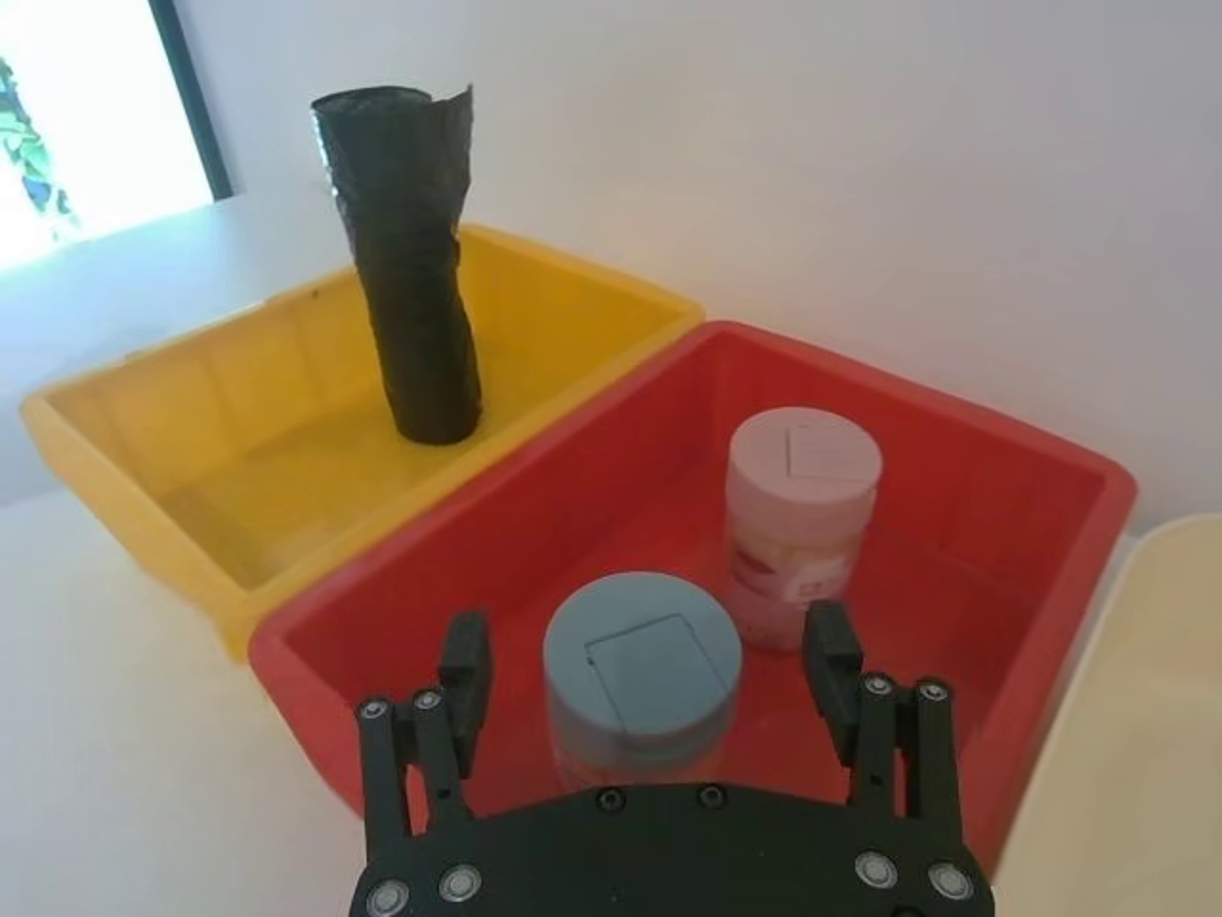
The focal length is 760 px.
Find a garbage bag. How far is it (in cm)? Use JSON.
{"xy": [396, 148], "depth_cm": 28.8}
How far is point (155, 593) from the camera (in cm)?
31.1
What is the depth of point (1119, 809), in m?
0.24
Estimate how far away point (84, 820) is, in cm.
23.9
